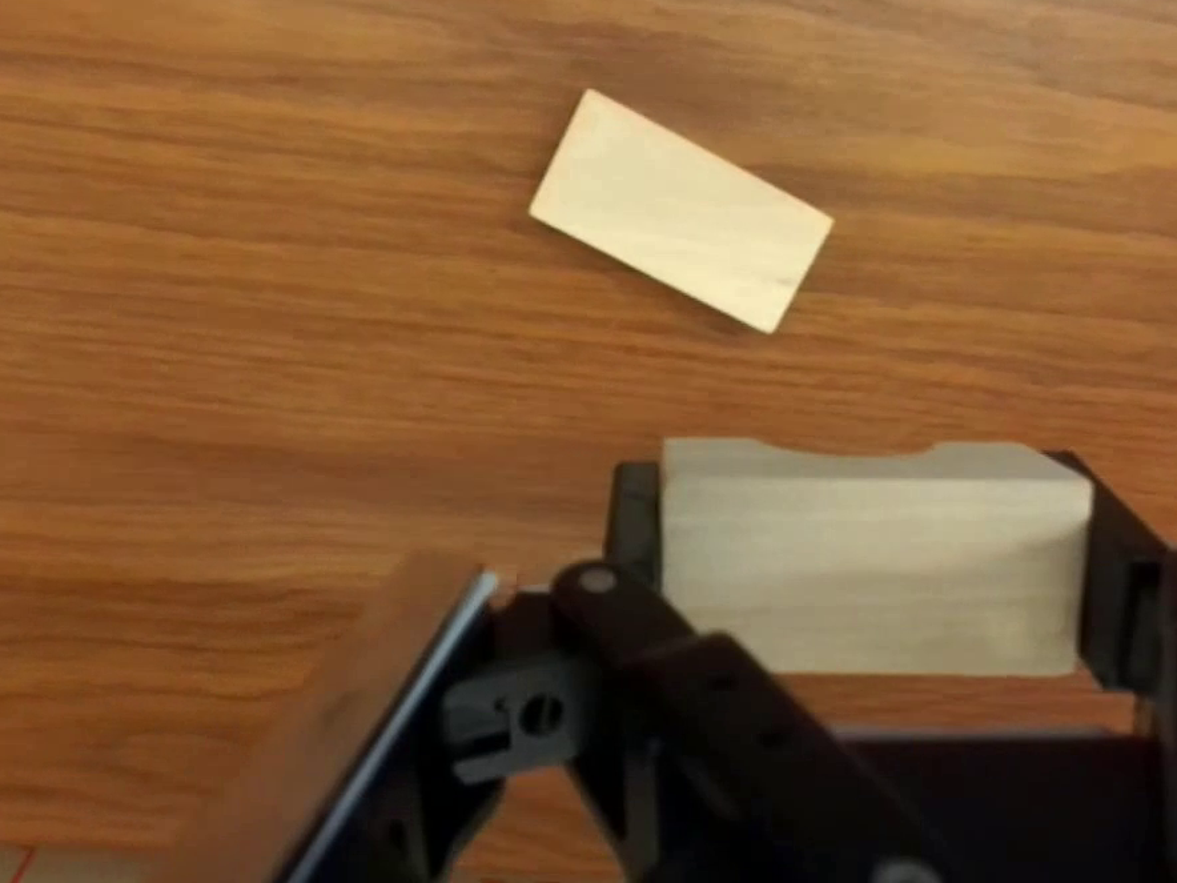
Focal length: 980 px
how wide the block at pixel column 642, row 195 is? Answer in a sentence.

Side to side, the width of the block at pixel column 642, row 195 is about 3.0 centimetres.

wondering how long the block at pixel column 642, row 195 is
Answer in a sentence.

The real-world length of the block at pixel column 642, row 195 comes to approximately 6.1 centimetres.

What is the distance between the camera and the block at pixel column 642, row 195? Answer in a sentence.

The camera sees the block at pixel column 642, row 195 at a depth of 21.5 centimetres.

